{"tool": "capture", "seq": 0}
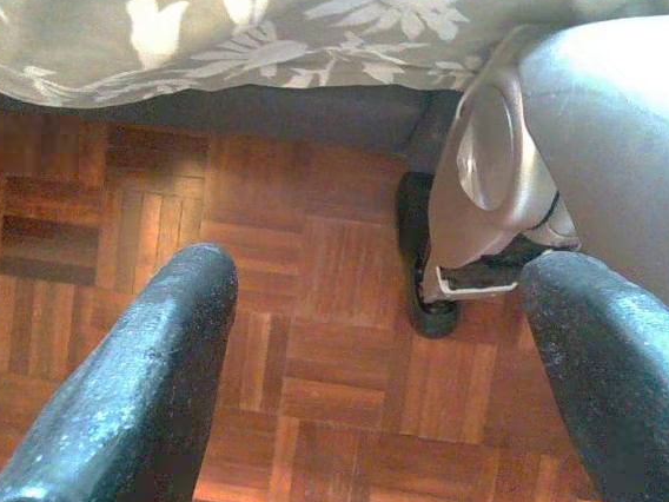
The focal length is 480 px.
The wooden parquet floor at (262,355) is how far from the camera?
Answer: around 64.6 cm
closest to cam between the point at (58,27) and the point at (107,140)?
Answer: the point at (58,27)
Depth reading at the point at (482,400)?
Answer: around 64.2 cm
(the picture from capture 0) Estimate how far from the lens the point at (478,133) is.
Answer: around 25.1 cm
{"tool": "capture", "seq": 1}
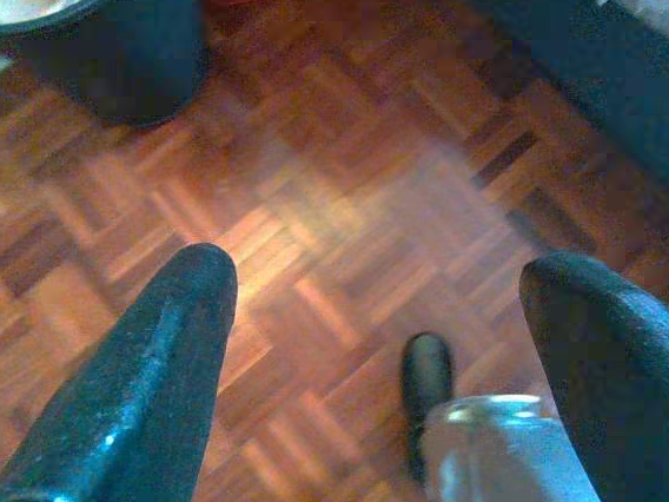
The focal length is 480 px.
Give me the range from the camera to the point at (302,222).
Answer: around 71.7 cm
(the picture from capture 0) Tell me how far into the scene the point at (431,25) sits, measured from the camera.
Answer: around 22.9 cm
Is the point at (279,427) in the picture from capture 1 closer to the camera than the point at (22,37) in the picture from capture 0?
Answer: no
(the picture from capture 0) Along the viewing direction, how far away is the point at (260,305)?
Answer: around 64.3 cm
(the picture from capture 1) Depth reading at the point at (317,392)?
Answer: around 66.3 cm
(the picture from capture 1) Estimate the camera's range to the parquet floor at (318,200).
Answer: around 72.5 cm
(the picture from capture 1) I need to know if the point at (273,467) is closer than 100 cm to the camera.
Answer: yes
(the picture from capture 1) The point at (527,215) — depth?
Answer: around 70.4 cm
